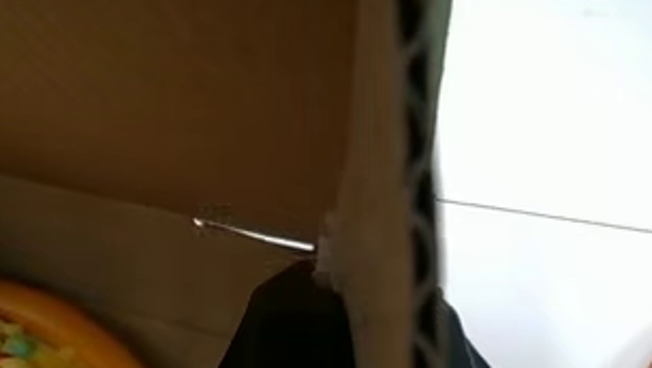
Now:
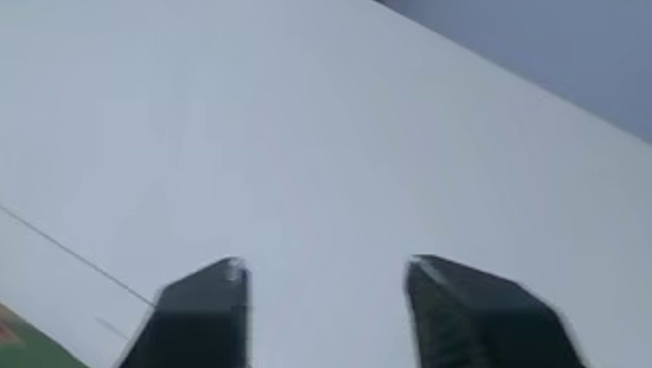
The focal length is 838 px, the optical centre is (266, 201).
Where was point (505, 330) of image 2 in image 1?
on the gripper
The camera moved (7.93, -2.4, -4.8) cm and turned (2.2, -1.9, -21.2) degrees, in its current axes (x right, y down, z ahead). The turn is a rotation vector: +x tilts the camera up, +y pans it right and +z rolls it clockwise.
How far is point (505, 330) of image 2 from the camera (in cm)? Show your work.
Match in image 1: it moves with the camera, so can't triangulate
Estimated depth ≈ 7.5 cm
